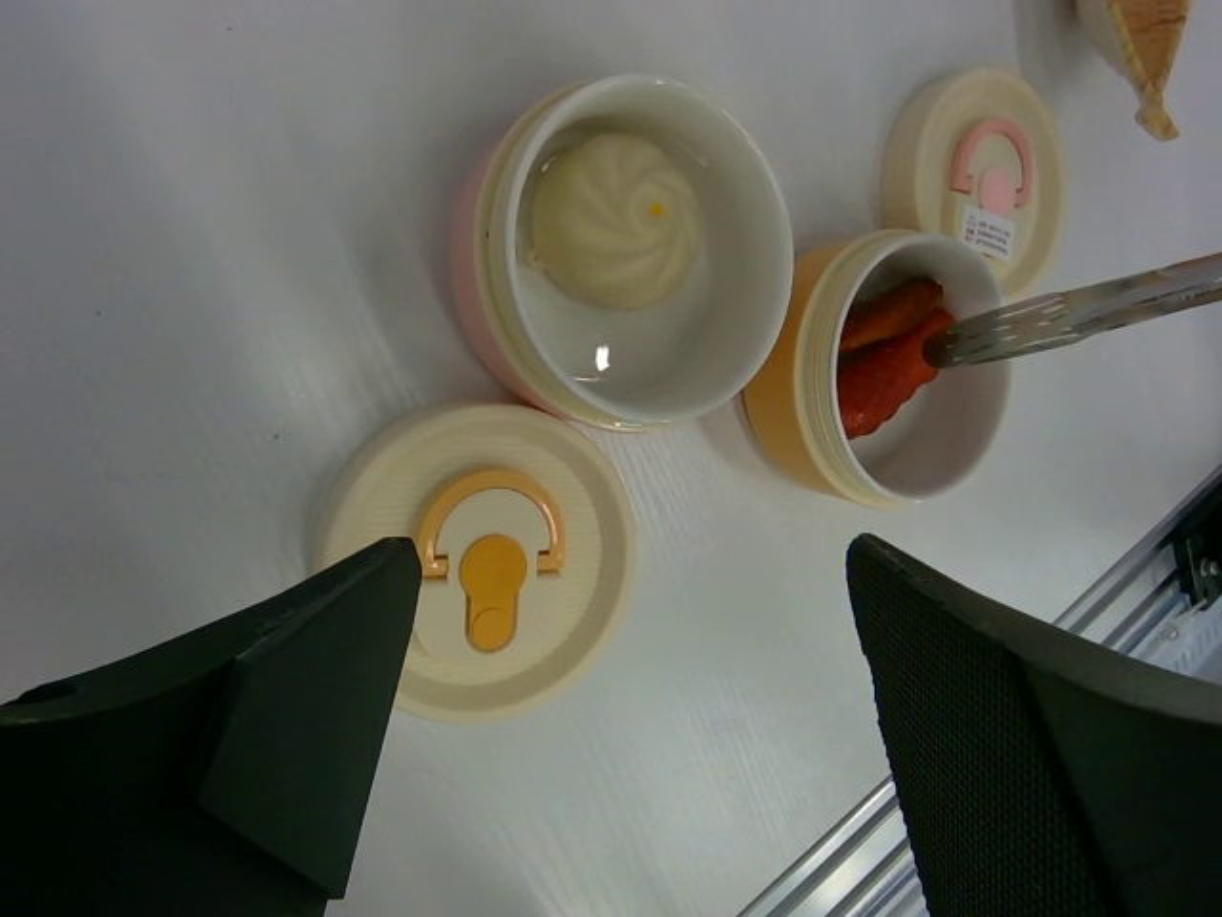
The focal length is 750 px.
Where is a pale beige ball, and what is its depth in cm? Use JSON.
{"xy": [611, 195], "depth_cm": 23.5}
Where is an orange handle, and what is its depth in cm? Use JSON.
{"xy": [516, 480], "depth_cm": 26.4}
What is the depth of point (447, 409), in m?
0.253
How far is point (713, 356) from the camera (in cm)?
27.3
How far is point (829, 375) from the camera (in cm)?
27.7
